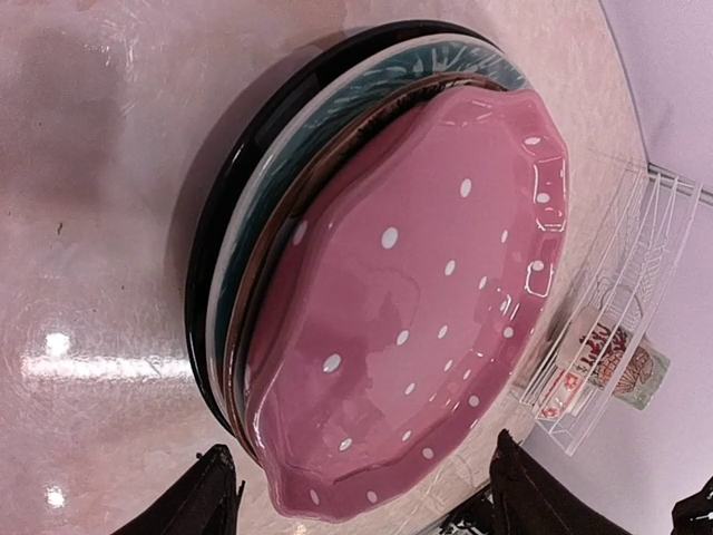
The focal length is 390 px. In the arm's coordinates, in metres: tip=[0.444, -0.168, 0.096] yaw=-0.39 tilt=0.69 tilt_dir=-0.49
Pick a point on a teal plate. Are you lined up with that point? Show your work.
Teal plate: at (412, 60)
Going straight down, the gripper lands at: (297, 397)
Error right in the picture ≈ 0.061 m
Error up in the picture ≈ 0.092 m
Picture right, in the arm's axes = (cos(yaw), sin(yaw)) = (cos(-0.39), sin(-0.39)) = (0.925, -0.380)
Picture up, in the arm's axes = (-sin(yaw), cos(yaw)) = (0.380, 0.925)
Move = error right * picture right + error up * picture up = 0.061 * (0.925, -0.380) + 0.092 * (0.380, 0.925) = (0.091, 0.062) m
Target = tip + move = (0.444, -0.168) + (0.091, 0.062) = (0.535, -0.106) m
Distance to move = sqrt(0.091^2 + 0.062^2) = 0.110 m
Lined up (within 0.02 m)? 0.110 >= 0.02, so no
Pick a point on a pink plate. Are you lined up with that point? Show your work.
Pink plate: at (409, 289)
Going straight down, the gripper lands at: (297, 397)
Error right in the picture ≈ 0.051 m
Error up in the picture ≈ 0.016 m
Picture right, in the arm's axes = (cos(yaw), sin(yaw)) = (cos(-0.39), sin(-0.39)) = (0.925, -0.380)
Picture up, in the arm's axes = (-sin(yaw), cos(yaw)) = (0.380, 0.925)
Move = error right * picture right + error up * picture up = 0.051 * (0.925, -0.380) + 0.016 * (0.380, 0.925) = (0.053, -0.005) m
Target = tip + move = (0.444, -0.168) + (0.053, -0.005) = (0.497, -0.173) m
Distance to move = sqrt(0.053^2 + (-0.005)^2) = 0.053 m
Lined up (within 0.02 m)? 0.053 >= 0.02, so no
